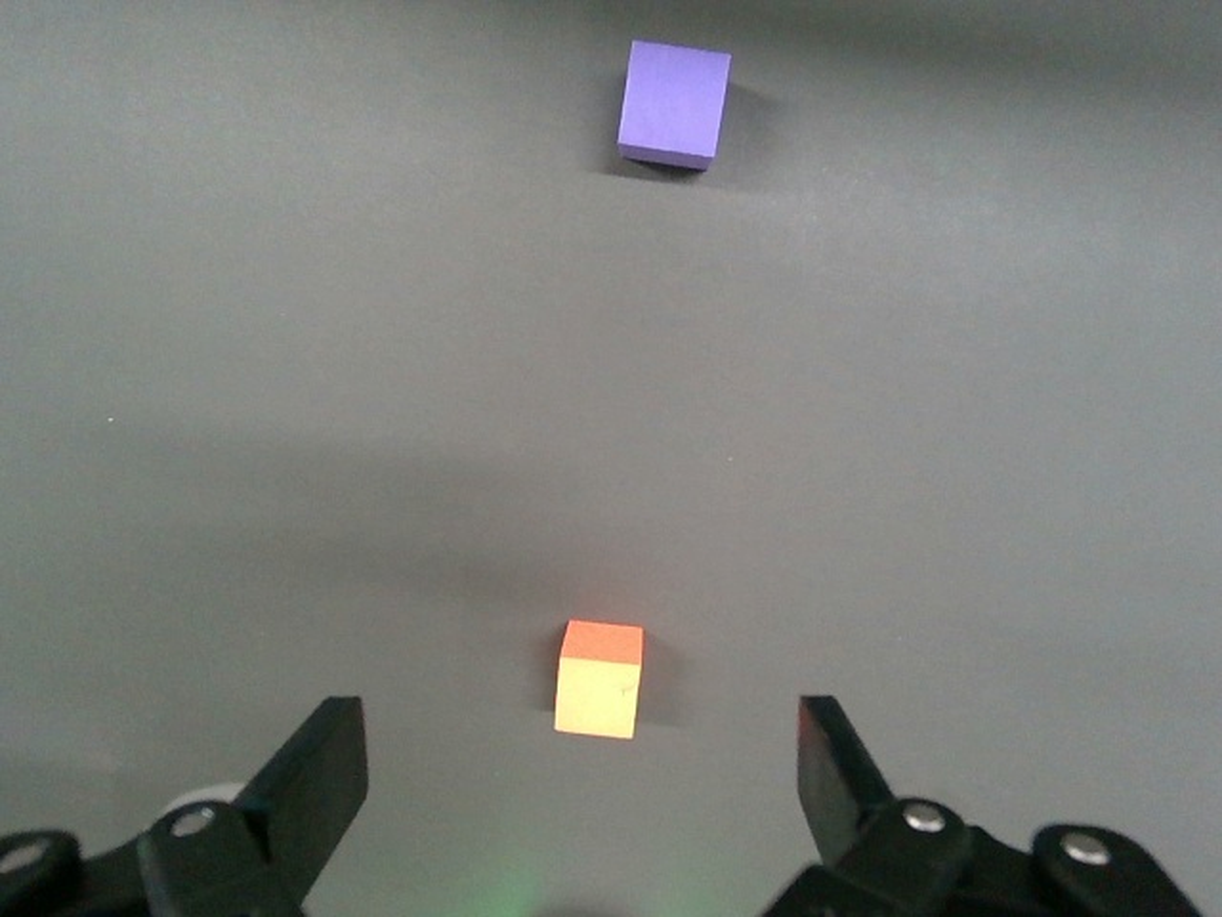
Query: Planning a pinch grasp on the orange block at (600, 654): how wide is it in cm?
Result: 6.0
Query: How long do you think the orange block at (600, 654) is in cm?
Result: 8.4
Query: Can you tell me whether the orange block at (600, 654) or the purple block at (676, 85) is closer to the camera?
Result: purple block
